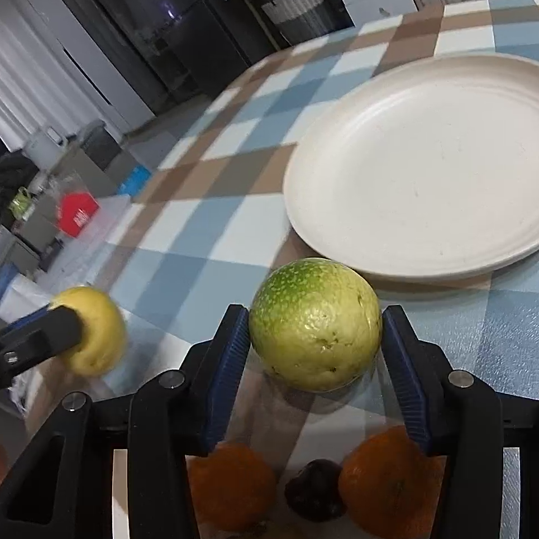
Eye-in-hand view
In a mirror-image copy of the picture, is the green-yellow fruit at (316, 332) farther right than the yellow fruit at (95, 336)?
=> No.
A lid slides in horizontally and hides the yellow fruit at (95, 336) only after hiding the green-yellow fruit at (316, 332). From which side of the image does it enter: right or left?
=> Right.
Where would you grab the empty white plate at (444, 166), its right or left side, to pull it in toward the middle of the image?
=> Left.
